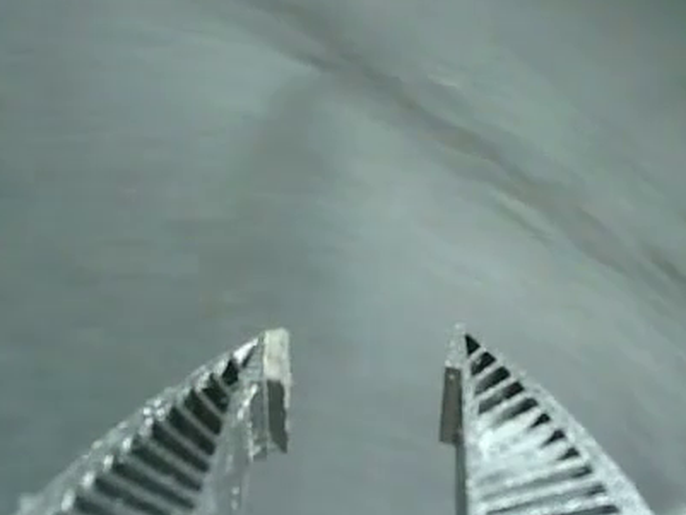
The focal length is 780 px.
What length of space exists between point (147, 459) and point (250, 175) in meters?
0.09

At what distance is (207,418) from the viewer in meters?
0.11

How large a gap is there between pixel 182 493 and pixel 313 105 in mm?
110

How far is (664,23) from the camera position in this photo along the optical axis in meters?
0.21

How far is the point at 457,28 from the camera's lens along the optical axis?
19.9 centimetres

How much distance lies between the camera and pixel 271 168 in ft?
0.58

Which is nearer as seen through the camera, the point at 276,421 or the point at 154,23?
the point at 276,421

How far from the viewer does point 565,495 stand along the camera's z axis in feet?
0.30

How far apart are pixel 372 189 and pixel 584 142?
0.189ft

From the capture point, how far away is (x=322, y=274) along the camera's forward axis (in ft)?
0.56

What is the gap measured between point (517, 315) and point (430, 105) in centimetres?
5.5

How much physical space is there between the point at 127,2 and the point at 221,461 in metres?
0.12

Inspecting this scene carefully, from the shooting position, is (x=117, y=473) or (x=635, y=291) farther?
(x=635, y=291)

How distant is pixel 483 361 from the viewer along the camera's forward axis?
0.394ft

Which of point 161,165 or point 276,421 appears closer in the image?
point 276,421

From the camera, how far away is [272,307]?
166 mm

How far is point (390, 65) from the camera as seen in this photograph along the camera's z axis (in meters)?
0.19

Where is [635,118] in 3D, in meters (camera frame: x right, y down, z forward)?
(0.076, -0.036, 0.201)

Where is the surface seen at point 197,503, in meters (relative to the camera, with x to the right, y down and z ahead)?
(-0.018, 0.030, 0.095)

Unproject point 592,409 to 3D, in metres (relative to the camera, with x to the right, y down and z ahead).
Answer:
(0.056, 0.034, 0.175)

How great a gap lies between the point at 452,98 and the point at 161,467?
0.408 ft
